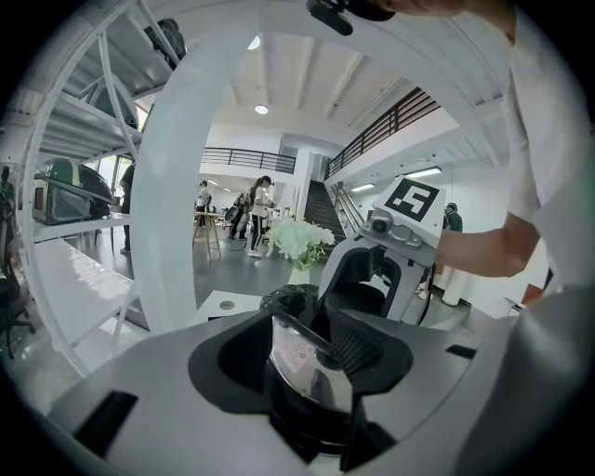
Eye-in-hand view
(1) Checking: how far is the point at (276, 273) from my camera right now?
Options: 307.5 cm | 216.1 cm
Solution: 216.1 cm
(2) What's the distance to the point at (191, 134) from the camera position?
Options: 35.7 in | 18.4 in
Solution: 18.4 in
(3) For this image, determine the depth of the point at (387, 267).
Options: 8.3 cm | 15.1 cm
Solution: 15.1 cm
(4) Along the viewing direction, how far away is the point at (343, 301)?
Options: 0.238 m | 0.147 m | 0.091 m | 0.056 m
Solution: 0.147 m
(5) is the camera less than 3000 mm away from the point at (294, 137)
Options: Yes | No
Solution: No
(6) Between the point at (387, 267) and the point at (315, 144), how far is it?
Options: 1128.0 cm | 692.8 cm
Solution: 692.8 cm
